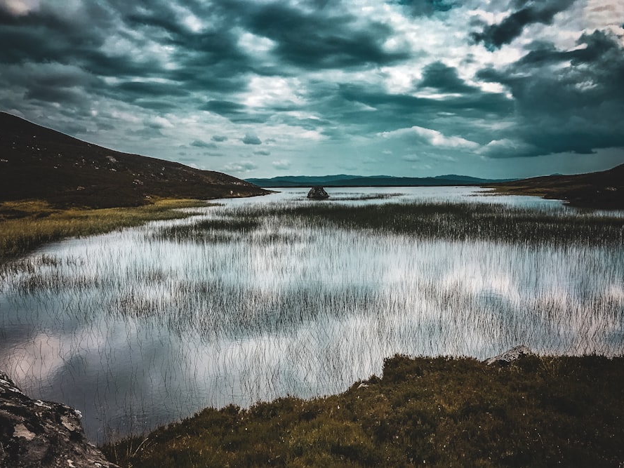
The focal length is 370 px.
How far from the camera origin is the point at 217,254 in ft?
103

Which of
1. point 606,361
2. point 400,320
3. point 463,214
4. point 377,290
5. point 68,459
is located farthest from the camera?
point 463,214

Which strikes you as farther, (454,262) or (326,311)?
(454,262)

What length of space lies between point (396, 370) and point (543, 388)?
4009 millimetres

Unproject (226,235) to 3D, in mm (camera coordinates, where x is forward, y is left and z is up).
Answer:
(41149, 9662, -177)

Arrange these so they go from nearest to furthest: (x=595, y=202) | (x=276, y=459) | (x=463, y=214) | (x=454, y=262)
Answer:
(x=276, y=459), (x=454, y=262), (x=463, y=214), (x=595, y=202)

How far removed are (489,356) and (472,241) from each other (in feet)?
80.5

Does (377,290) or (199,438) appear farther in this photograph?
(377,290)

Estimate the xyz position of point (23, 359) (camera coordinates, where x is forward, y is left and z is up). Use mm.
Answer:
(12980, 10386, -4526)

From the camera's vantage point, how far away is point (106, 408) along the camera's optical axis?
33.7 ft

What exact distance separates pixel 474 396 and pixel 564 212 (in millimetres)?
61300

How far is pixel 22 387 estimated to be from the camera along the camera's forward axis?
1101cm

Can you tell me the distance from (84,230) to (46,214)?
20.5m

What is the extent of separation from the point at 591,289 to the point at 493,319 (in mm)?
8134

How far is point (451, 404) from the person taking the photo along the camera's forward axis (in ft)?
30.9

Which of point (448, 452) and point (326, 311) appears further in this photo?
point (326, 311)

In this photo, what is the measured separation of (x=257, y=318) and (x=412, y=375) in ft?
25.9

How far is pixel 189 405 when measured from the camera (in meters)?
10.5

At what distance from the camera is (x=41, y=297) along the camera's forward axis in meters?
19.9

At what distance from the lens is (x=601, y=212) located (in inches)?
2298

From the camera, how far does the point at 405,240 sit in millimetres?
36801

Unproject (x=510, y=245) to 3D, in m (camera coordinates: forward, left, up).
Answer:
(33.42, -17.77, -1.02)

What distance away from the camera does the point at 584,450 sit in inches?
287
